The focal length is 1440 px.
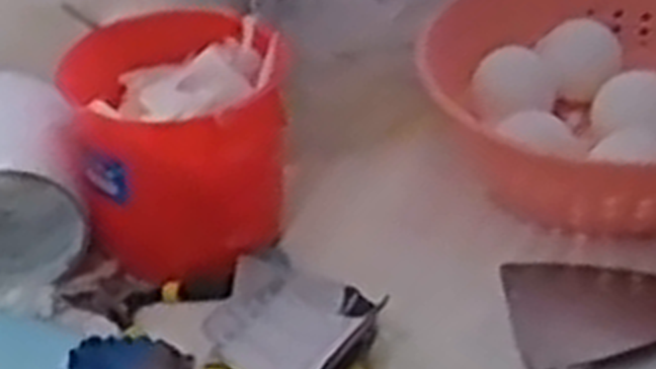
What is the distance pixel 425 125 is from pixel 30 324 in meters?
0.254

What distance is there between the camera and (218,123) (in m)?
0.779

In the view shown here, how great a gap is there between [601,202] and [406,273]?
0.112m

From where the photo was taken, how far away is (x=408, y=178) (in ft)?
2.746

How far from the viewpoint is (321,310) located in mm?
749

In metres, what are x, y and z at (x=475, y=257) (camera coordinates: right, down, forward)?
(0.082, 0.041, 0.799)

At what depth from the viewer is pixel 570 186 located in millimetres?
768

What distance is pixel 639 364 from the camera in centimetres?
71.2

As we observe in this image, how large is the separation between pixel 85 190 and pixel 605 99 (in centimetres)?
31.2

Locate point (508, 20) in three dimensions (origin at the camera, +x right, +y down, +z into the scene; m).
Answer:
(0.112, -0.102, 0.888)

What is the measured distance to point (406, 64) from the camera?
2.834 ft

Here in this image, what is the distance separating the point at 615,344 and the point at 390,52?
246 millimetres

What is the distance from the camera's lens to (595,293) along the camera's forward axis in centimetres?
76.6

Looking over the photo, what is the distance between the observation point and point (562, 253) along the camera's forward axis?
80.2cm

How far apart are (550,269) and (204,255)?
0.620 ft

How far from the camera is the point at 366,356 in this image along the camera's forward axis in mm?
734

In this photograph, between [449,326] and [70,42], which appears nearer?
[449,326]

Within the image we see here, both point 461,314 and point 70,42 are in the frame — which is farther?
point 70,42

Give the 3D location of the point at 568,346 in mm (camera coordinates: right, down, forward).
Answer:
(121, 81, 719)

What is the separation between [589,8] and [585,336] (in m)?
0.265
